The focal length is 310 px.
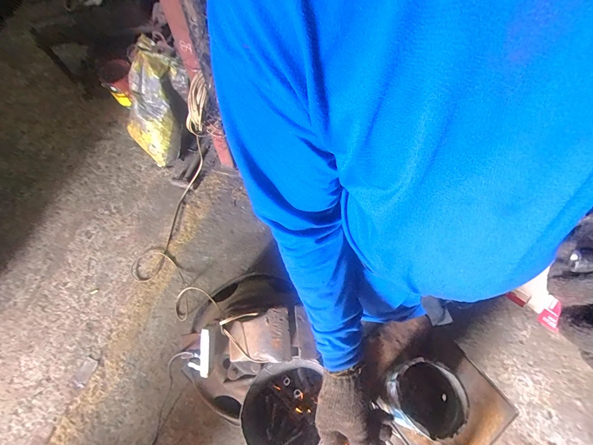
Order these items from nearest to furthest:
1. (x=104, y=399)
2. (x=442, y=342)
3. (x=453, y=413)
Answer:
(x=453, y=413) → (x=442, y=342) → (x=104, y=399)

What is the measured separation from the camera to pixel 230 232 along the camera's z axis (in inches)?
60.73

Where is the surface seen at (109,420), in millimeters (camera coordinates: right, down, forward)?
(-740, 784, 1209)

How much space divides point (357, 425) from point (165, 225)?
1.382 m

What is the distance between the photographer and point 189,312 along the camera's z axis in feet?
4.415

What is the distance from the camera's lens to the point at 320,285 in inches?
16.72

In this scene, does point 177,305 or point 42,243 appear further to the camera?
point 42,243

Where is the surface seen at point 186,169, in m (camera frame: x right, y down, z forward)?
(-0.631, -0.301, 1.751)

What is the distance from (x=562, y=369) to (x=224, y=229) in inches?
64.49

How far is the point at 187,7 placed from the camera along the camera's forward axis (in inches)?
32.60

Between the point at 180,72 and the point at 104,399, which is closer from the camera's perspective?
the point at 104,399

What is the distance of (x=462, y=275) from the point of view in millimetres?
361

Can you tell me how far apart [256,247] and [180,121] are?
0.792 metres

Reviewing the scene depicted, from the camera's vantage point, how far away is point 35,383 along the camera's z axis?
4.163 feet

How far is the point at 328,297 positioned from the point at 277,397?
0.648 m

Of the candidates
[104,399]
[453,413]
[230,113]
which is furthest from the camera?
[104,399]

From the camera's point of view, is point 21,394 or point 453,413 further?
point 21,394

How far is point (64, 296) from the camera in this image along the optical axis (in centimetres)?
142.8

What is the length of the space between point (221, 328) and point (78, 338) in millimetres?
912

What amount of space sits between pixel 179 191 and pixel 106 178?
1.648 ft

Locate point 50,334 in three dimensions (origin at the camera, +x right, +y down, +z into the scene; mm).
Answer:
(-1086, 493, 1351)

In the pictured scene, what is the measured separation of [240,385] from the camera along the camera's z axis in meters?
1.015

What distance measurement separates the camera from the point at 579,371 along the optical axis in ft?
4.292
